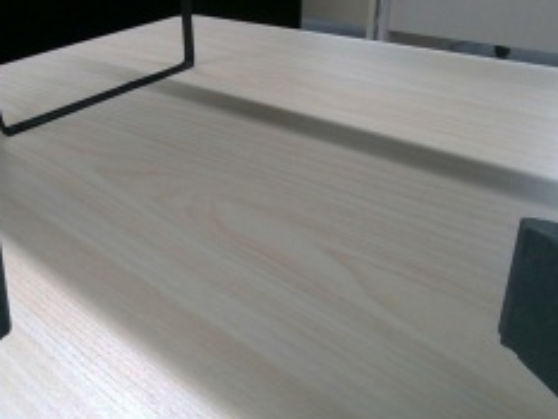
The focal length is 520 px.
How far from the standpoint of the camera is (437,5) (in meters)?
1.724

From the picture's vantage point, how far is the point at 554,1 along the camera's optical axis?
5.031ft

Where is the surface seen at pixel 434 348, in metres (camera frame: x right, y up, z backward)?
(0.067, -0.061, -0.243)

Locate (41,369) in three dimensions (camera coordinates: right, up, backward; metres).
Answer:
(-0.101, -0.069, -0.212)

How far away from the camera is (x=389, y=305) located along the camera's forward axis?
0.265m

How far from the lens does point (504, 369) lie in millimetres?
235

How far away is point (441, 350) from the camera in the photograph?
24.2 cm

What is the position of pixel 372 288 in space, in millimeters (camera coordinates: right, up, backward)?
(46, -40, -274)

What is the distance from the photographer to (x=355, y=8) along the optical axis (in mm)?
1836

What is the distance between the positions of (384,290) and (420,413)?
0.071 metres

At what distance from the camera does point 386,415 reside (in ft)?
0.695

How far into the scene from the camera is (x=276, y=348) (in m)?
0.236

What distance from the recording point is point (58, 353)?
0.726 feet
